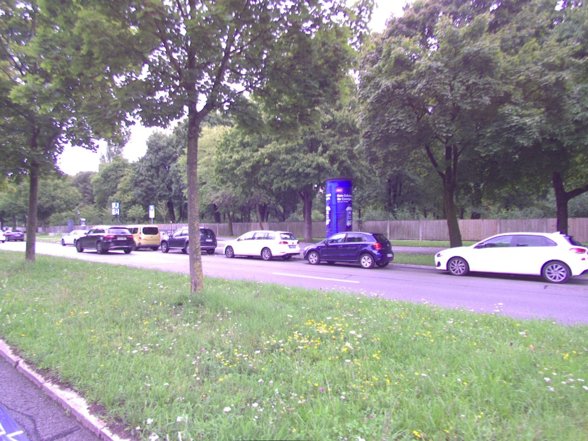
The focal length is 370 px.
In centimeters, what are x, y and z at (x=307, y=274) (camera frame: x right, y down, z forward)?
(43, 172, 1209)

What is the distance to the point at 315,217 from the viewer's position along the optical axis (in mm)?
42298

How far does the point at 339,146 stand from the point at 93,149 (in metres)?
15.6

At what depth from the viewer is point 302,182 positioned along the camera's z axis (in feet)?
76.6

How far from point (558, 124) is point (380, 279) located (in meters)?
8.44

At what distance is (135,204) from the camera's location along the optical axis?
69436mm

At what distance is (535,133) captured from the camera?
11.5 metres

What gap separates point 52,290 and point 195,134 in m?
4.26

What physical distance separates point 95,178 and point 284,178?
2742 inches

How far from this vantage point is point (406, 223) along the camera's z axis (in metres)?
35.2

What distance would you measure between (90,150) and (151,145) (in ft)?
179

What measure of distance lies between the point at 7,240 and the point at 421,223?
1666 inches

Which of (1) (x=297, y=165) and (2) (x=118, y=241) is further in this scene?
(1) (x=297, y=165)

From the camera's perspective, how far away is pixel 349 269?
1457 cm

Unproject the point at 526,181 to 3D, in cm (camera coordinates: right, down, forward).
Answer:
(1446, -238, 2364)

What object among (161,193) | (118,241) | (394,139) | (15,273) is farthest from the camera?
(161,193)

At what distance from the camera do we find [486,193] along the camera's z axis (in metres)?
22.7

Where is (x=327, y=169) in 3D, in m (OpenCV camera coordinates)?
(2.02, -3.05, 22.66)

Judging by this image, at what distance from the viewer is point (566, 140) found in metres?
15.2

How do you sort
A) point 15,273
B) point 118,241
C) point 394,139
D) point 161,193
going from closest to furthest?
point 15,273 → point 394,139 → point 118,241 → point 161,193

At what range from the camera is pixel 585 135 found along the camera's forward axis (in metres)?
15.0

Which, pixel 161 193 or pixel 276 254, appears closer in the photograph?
pixel 276 254

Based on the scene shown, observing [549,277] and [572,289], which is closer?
[572,289]
